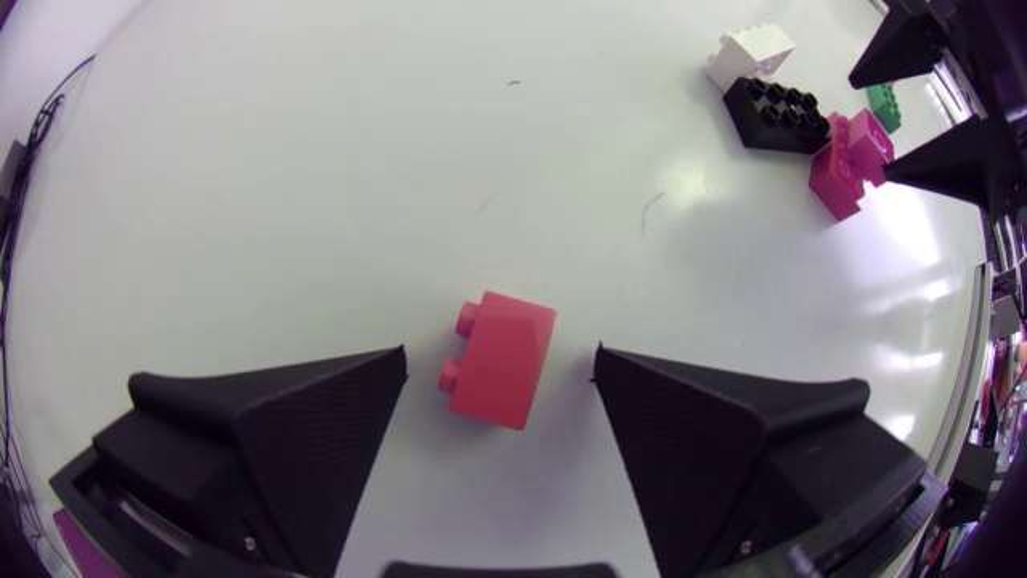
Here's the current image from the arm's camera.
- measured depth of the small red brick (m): 0.09
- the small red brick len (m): 0.03
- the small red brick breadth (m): 0.02
